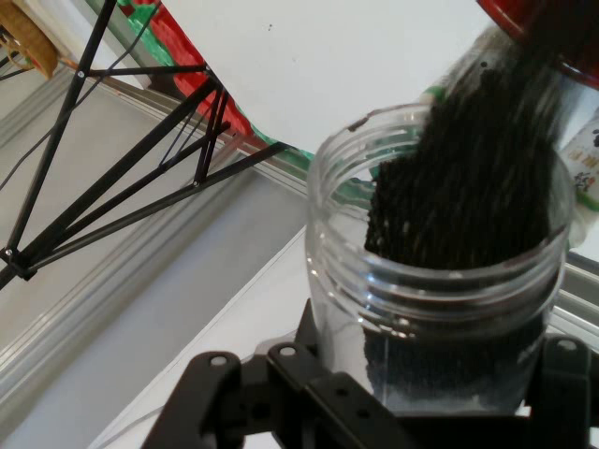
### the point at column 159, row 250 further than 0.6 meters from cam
Yes

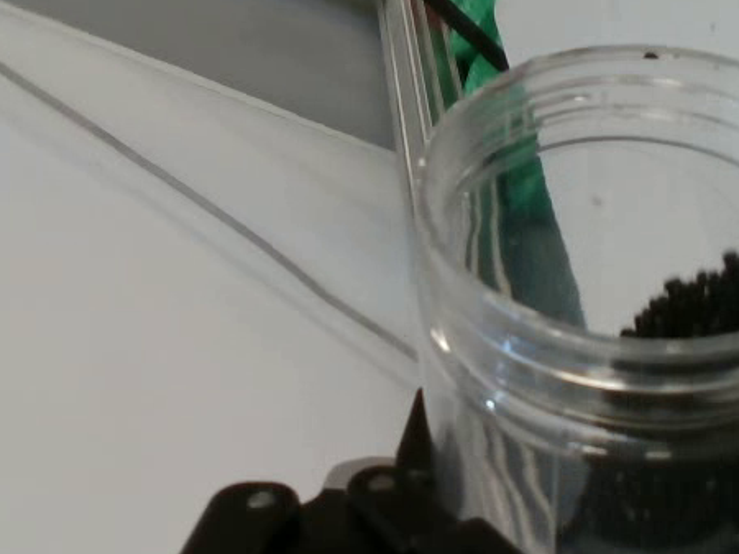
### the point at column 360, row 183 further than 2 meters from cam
No

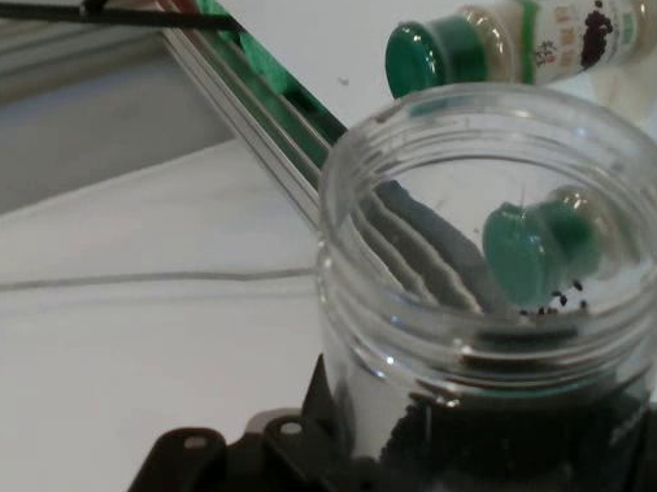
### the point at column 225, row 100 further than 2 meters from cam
No

